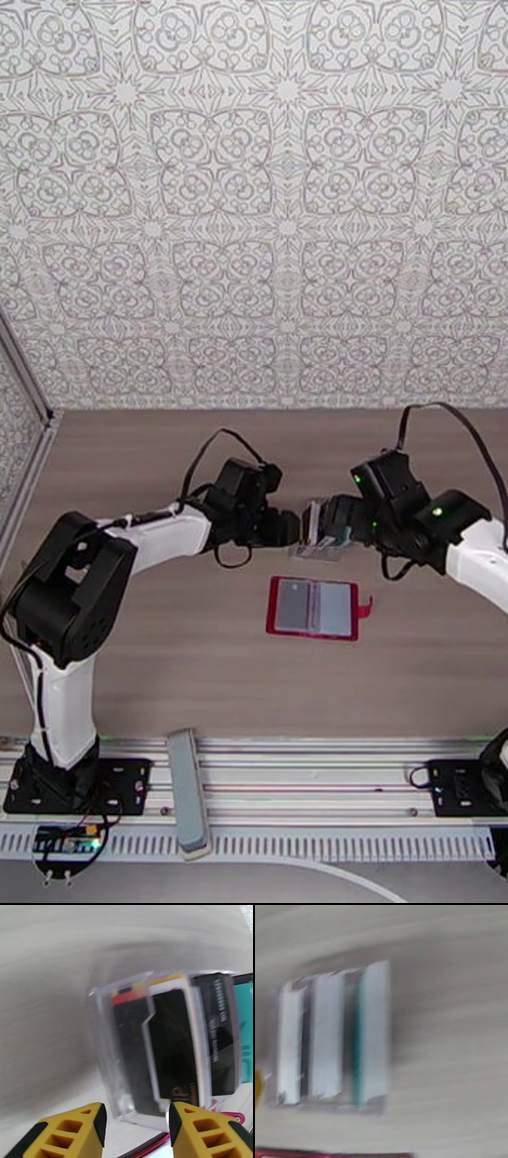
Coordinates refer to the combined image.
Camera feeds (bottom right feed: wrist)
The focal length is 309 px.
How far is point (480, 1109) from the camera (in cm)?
24.1
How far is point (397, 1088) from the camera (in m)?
0.259
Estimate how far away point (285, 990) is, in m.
0.230
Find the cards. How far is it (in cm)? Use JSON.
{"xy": [328, 1047], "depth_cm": 20.5}
